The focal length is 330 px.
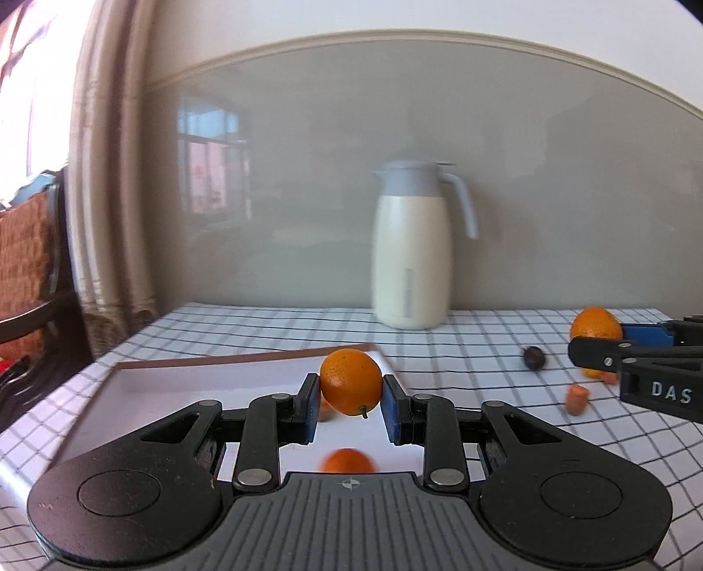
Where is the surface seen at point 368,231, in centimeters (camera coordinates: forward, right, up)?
(60.8, 3.3, 13.5)

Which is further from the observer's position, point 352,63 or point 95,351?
point 95,351

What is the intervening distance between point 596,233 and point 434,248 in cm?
39.5

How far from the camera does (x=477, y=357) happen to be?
43.6 cm

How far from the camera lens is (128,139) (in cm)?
52.6

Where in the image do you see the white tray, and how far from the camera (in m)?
[185,378], 0.349 m

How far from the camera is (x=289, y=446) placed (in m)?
0.283

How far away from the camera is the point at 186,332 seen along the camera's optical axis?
20.93 inches

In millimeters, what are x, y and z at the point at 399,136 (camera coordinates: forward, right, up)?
(547, 90, 308)

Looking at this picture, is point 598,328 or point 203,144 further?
point 203,144

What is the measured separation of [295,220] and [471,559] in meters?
0.629

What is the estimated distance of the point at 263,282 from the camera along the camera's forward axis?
66.5 cm

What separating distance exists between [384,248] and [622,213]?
1.808 feet

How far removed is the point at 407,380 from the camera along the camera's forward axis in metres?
0.395

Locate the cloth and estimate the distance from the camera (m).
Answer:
[483, 352], 0.450 m

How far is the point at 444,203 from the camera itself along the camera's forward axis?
1.630 feet

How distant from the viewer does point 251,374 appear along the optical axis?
14.44 inches

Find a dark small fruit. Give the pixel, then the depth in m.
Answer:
[535,357], 0.382 m

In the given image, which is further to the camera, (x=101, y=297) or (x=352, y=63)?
(x=101, y=297)

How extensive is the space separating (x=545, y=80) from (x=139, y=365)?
845 mm
